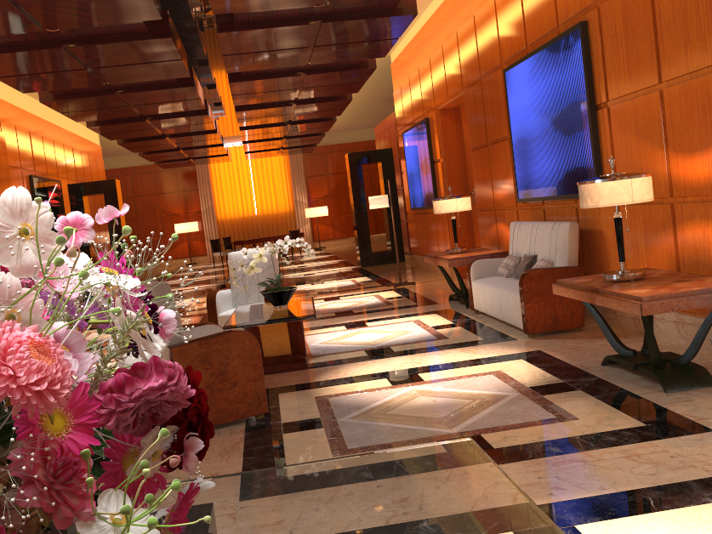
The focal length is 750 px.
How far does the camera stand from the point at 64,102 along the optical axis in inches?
419

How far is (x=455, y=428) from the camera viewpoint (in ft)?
13.8

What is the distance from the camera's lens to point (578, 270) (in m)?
6.44

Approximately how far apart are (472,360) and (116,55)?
17.3ft

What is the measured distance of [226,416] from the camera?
15.4 ft

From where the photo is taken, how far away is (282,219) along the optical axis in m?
27.5

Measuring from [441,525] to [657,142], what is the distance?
4821mm

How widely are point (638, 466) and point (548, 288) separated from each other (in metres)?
3.16

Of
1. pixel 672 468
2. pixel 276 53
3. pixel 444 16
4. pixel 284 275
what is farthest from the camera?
pixel 284 275

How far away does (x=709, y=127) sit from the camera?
4.78 meters

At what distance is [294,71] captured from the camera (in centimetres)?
1083

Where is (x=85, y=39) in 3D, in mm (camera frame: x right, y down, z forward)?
(-2802, -2357, 7689)

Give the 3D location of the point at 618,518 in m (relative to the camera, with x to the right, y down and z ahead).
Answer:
(0.99, 0.94, 2.88)

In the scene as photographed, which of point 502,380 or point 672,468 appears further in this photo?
point 502,380

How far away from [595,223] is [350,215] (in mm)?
21527

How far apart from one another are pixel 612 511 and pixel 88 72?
8.03 meters

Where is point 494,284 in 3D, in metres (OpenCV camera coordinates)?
(1.35, 0.17, 7.40)

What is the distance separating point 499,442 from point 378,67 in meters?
13.0

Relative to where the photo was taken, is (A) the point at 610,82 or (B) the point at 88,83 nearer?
(A) the point at 610,82

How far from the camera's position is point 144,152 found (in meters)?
19.0

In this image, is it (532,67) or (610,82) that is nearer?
(610,82)

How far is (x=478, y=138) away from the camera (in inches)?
377

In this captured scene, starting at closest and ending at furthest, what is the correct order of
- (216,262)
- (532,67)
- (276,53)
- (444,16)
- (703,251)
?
(703,251) → (532,67) → (276,53) → (444,16) → (216,262)
